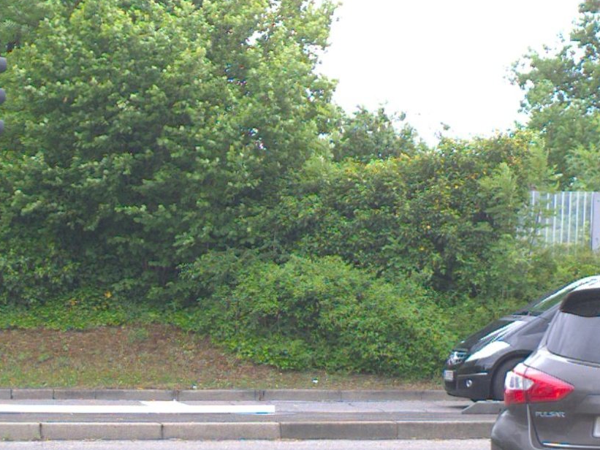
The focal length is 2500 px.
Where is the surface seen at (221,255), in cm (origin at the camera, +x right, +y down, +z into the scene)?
(-103, 40, 3310)

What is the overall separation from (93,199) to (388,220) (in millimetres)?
3866

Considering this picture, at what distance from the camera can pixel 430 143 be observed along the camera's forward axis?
1360 inches

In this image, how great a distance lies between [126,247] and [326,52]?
393 cm

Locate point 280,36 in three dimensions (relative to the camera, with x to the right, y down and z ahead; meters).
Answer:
(-0.26, -2.56, 34.19)

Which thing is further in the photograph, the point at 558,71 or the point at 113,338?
the point at 558,71

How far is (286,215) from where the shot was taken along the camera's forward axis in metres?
32.7

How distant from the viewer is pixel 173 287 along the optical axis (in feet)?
109

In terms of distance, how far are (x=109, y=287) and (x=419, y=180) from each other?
4363mm

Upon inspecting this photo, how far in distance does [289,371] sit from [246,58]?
4521 mm

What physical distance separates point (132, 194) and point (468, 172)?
171 inches

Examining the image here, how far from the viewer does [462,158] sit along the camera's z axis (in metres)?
32.7

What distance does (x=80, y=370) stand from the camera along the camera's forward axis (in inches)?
1226

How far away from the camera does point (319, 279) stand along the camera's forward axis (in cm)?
3159

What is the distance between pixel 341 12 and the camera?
113ft

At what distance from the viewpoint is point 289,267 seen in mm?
32009

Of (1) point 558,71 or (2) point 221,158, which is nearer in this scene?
(2) point 221,158

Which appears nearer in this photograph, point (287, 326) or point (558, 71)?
point (287, 326)

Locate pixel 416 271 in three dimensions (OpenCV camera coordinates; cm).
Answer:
(149, 59, 3231)

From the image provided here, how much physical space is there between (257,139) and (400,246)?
2303mm

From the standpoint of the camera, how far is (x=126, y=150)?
106 ft
